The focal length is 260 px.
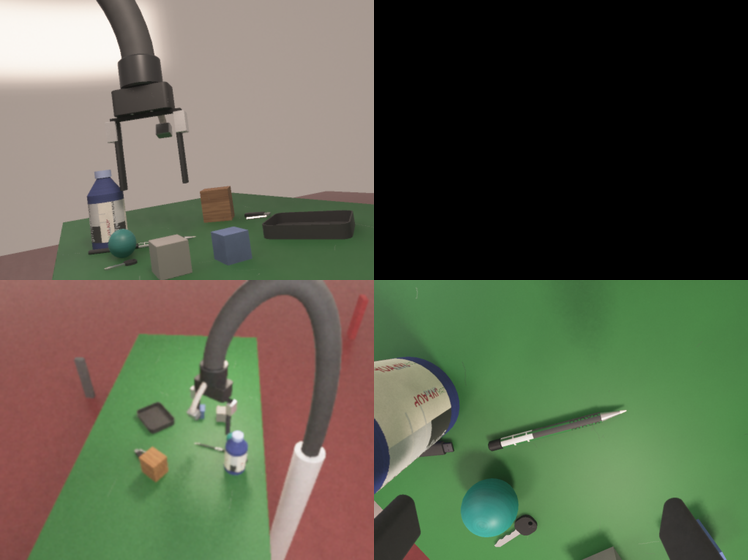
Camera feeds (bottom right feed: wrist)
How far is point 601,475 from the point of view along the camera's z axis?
8.35 inches

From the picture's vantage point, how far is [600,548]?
9.33 inches

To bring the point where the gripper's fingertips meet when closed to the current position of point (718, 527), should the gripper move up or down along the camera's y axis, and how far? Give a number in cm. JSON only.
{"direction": "down", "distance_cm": 5.4}

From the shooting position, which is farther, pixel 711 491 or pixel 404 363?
pixel 711 491

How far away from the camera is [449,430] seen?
0.20 metres

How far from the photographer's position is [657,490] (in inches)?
8.51

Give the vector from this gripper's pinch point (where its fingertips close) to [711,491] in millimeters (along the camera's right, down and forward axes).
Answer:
(136, 19, 108)

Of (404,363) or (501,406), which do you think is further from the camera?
(501,406)

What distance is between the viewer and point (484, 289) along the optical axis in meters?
0.17

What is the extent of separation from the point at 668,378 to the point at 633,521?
0.13 m

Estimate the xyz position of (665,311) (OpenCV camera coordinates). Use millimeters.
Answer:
(70, -73, 171)

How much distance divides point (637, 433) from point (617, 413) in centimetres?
2.6

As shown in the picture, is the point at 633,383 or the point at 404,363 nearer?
the point at 404,363

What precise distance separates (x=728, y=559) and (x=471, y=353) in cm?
28.8

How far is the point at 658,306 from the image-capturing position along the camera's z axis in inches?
6.71

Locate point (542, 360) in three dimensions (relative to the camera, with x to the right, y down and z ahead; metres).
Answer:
(-0.013, -0.042, 0.183)

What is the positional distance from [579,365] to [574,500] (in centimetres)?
11.4

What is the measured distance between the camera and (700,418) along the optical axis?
0.20m

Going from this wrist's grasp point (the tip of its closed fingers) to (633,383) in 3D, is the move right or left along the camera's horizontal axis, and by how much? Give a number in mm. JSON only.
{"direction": "right", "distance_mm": 62}

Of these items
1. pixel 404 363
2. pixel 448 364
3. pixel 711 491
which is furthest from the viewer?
pixel 711 491

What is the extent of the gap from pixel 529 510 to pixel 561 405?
100 mm

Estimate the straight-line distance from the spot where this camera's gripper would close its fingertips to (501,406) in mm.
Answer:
107

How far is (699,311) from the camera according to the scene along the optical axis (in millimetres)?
171

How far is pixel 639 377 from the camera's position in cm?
18.6

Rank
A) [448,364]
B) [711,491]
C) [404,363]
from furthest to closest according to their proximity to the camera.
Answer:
1. [711,491]
2. [448,364]
3. [404,363]

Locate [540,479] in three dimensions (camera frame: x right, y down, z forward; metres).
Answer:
(-0.017, 0.050, 0.215)

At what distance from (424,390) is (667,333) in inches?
6.34
